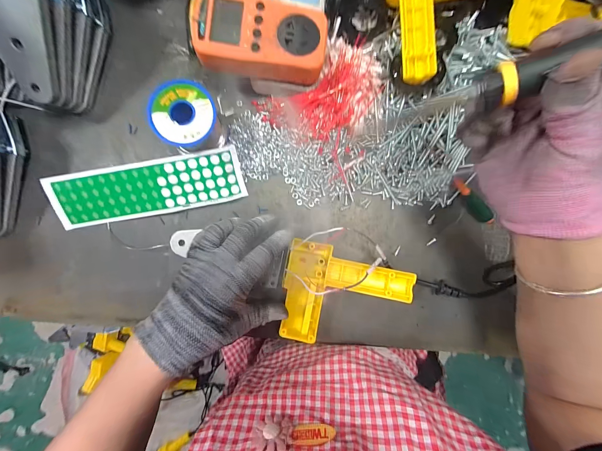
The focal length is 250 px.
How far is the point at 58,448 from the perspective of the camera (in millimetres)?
228

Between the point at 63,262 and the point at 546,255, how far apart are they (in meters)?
0.517

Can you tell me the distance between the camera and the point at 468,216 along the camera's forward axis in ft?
1.098

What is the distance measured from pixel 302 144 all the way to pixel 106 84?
0.841 feet

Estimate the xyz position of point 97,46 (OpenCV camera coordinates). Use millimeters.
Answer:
(-234, -205, 291)

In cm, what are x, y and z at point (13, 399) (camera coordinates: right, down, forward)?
(-123.3, 74.9, 108.8)

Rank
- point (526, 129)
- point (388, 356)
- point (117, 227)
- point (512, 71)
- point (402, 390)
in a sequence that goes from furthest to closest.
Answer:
point (388, 356), point (117, 227), point (402, 390), point (526, 129), point (512, 71)

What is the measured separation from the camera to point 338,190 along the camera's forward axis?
32.0 centimetres

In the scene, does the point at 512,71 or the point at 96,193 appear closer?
the point at 512,71

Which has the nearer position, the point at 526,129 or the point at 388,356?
the point at 526,129

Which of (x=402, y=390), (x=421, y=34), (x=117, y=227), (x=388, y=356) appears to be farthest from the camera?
(x=388, y=356)

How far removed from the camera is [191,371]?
1088 millimetres

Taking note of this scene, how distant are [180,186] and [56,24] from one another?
0.606ft

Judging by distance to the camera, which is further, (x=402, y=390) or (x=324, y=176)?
(x=324, y=176)

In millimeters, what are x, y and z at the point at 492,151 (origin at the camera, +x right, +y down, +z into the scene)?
(164, -63, 217)

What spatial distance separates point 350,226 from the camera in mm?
328

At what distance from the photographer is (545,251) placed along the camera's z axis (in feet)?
0.706

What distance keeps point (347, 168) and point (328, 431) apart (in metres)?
0.272

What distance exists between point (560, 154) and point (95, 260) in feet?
1.513

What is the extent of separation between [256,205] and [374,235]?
158 millimetres

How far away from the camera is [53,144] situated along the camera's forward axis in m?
0.310

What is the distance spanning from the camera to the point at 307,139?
0.310 m

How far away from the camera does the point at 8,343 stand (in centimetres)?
109.6
